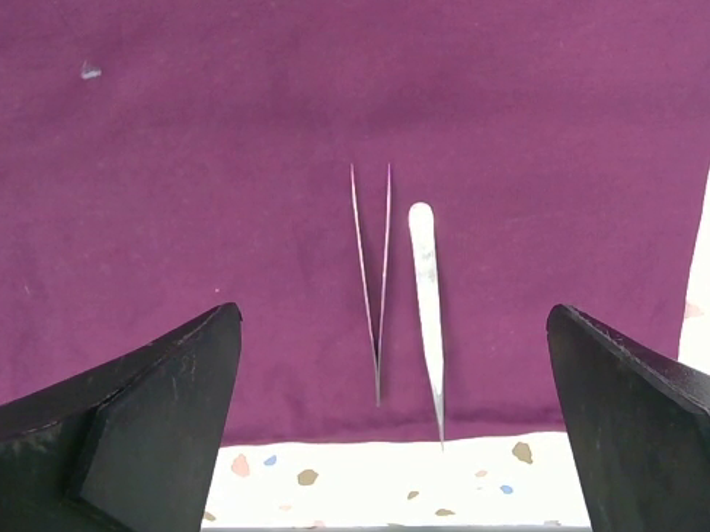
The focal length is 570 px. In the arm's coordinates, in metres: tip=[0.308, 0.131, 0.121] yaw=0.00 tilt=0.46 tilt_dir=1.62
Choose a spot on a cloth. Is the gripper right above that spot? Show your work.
Cloth: pixel (162, 73)
Going straight down, the gripper lands at: (402, 188)
Offset right in the image ≈ -0.095 m
Offset up in the image ≈ 0.050 m
Image right, in the arm's axes = (cos(yaw), sin(yaw)) = (cos(0.00), sin(0.00)) = (1.000, 0.000)
Image up, in the arm's axes = (-sin(yaw), cos(yaw)) = (0.000, 1.000)
Move = offset right × image right + offset up × image up = -0.095 × (1.000, 0.000) + 0.050 × (0.000, 1.000) = (-0.095, 0.050) m
Goal = tip + move = (0.308, 0.131) + (-0.095, 0.050) = (0.213, 0.181) m
Length of the move = √((-0.095)² + 0.050²) = 0.107 m
Lined up (within 0.02 m)? 0.107 ≥ 0.02, so no
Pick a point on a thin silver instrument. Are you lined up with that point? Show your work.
Thin silver instrument: pixel (421, 212)
Going straight down, the gripper lands at: (402, 188)
Offset right in the image ≈ 0.008 m
Offset up in the image ≈ -0.011 m
Image right, in the arm's axes = (cos(yaw), sin(yaw)) = (cos(0.00), sin(0.00)) = (1.000, 0.000)
Image up, in the arm's axes = (-sin(yaw), cos(yaw)) = (0.000, 1.000)
Move = offset right × image right + offset up × image up = 0.008 × (1.000, 0.000) + (-0.011) × (0.000, 1.000) = (0.008, -0.011) m
Goal = tip + move = (0.308, 0.131) + (0.008, -0.011) = (0.316, 0.120) m
Length of the move = √(0.008² + (-0.011)²) = 0.014 m
Lined up (within 0.02 m)? 0.014 < 0.02, so yes
